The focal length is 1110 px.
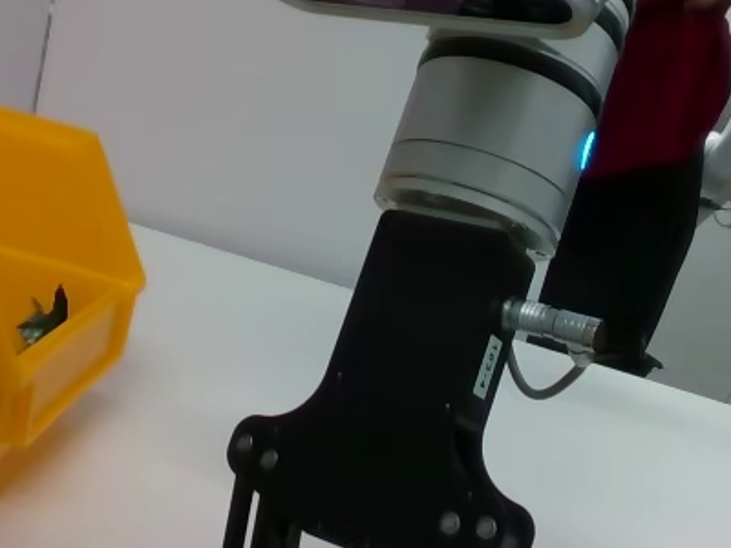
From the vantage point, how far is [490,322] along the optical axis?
0.279 m

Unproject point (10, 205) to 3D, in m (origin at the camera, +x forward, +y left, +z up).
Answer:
(0.491, 0.155, 0.030)

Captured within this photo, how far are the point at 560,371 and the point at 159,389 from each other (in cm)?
29.6

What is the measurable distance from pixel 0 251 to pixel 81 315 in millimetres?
74

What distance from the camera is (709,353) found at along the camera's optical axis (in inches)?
98.45

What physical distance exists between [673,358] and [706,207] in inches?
30.58

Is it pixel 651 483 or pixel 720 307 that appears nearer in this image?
pixel 651 483

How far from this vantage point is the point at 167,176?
834mm

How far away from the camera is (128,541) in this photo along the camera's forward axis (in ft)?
1.345

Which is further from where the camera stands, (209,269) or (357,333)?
(209,269)

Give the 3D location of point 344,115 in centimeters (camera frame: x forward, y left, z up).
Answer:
(80.0, 1.5, 11.4)

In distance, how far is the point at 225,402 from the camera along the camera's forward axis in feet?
1.810

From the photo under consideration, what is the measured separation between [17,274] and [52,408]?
0.093 m

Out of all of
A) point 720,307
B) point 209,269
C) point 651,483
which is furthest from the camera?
point 720,307

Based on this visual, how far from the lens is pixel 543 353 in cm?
76.0

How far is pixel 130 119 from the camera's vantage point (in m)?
0.830

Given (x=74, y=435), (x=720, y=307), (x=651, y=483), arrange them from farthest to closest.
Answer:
(x=720, y=307)
(x=651, y=483)
(x=74, y=435)

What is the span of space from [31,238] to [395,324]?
26.2 cm

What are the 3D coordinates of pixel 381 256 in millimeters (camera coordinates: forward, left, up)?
(292, -4, 5)

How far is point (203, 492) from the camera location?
45.9cm

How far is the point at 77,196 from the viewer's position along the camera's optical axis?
488mm

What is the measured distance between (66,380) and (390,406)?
203 millimetres

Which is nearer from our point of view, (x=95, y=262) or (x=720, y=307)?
(x=95, y=262)
